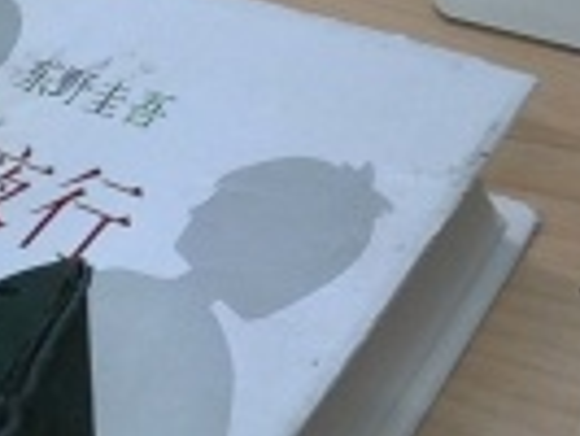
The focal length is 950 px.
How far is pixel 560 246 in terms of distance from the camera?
0.185 metres

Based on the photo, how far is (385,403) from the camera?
0.171 meters

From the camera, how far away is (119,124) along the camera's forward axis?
0.559 feet

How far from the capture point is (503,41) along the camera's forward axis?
22.4 centimetres

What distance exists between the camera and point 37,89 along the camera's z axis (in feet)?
0.601

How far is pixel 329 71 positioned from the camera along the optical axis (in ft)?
0.549

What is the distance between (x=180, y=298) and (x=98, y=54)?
66mm

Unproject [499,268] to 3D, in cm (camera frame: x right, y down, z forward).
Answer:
(4.0, 1.0, 18.4)

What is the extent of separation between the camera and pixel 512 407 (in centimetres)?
16.6

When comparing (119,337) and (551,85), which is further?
(551,85)

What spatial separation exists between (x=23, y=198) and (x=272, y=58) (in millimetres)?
51

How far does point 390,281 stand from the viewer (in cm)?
13.6

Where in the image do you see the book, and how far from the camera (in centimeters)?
(63, 137), 17.2 centimeters

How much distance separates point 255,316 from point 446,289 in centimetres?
5.5

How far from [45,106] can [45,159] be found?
1.4 cm

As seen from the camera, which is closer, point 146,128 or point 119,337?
point 119,337

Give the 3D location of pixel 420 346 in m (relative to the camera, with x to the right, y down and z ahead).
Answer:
(0.024, 0.024, 0.176)
